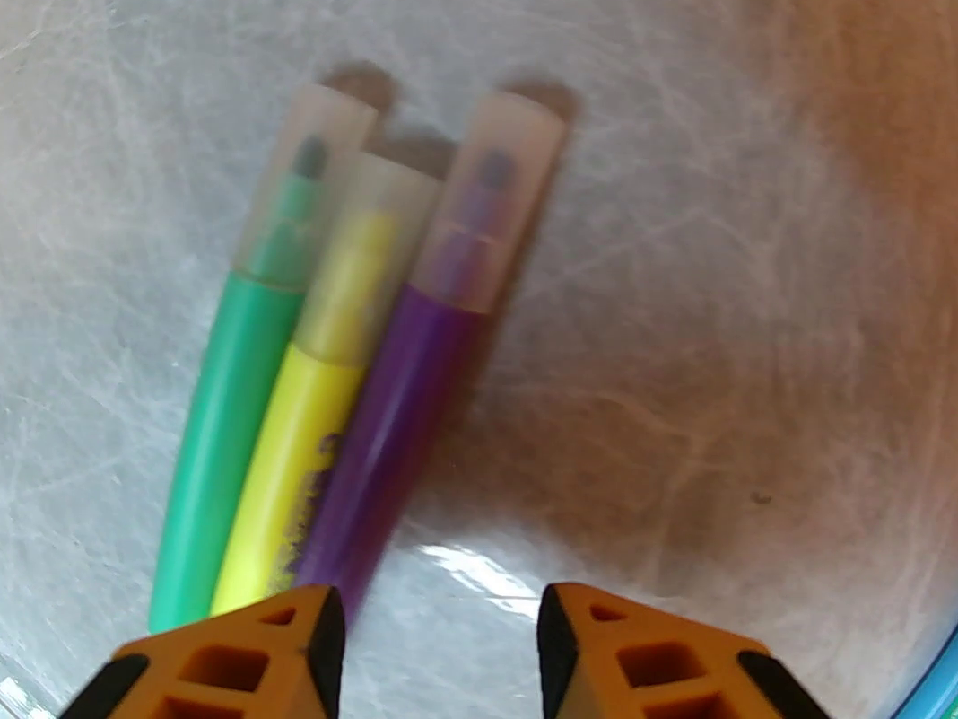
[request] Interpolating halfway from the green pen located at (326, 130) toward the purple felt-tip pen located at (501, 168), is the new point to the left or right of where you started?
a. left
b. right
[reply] b
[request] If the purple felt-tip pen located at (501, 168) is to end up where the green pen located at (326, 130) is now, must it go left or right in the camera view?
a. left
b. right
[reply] a
